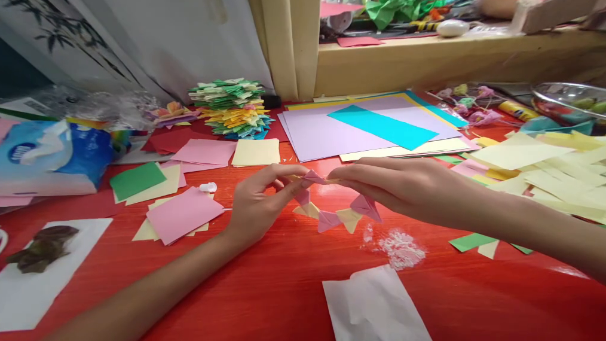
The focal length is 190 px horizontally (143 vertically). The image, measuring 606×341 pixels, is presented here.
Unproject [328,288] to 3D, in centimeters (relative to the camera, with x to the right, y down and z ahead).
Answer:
(2.4, 14.9, 17.2)

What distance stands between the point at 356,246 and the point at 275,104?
437mm

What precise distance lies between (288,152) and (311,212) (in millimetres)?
170

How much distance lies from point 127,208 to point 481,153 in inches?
21.66

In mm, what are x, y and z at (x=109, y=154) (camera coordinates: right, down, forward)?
(-327, -35, 323)

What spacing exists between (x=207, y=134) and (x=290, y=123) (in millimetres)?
171

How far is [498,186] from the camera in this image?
25.6 cm

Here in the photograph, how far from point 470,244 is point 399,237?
75 mm

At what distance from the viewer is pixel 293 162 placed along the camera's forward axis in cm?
32.4

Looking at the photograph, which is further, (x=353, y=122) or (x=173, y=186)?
(x=353, y=122)

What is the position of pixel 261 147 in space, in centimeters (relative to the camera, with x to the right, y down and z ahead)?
(-7.6, -5.5, 34.9)

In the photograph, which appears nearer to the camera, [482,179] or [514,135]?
[482,179]

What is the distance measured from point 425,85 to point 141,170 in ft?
2.218

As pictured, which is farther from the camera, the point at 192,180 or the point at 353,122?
the point at 353,122

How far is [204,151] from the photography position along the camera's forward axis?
13.54 inches

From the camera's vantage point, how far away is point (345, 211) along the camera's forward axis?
198 mm

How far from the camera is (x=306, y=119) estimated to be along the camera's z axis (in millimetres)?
414

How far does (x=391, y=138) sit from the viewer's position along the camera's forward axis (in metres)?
0.348

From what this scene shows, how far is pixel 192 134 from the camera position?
385 millimetres

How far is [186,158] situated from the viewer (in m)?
0.335

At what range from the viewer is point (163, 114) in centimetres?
40.6
